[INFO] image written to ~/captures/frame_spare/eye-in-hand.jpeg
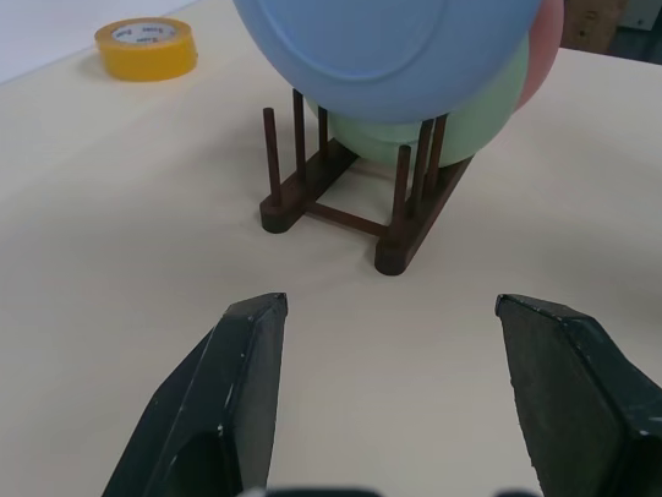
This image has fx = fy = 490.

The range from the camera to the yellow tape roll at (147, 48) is 53.0 cm.
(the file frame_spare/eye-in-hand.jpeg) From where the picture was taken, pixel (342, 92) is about 27.3 cm away.
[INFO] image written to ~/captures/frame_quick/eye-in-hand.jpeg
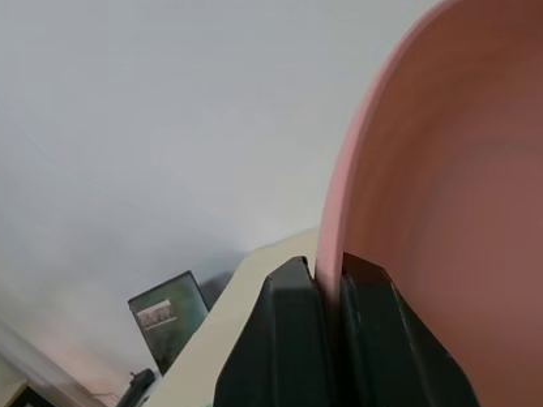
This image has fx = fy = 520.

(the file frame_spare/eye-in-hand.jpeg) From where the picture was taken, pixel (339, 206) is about 38.5 cm away.
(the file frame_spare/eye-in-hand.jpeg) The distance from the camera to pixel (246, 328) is 7.6 cm.
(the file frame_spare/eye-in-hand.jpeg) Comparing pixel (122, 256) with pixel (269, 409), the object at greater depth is pixel (122, 256).
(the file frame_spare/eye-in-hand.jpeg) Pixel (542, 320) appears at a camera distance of 8.1 cm.
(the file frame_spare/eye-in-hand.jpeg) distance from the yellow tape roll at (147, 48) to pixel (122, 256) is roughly 29.8 cm
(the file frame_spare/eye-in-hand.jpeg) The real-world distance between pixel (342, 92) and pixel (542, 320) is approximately 21.8 cm.
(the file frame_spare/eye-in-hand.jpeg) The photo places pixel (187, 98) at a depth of 52.4 cm.
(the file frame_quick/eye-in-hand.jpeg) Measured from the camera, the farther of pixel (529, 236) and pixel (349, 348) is pixel (529, 236).
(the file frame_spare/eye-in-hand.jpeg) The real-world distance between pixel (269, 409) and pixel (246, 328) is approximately 1.5 cm.
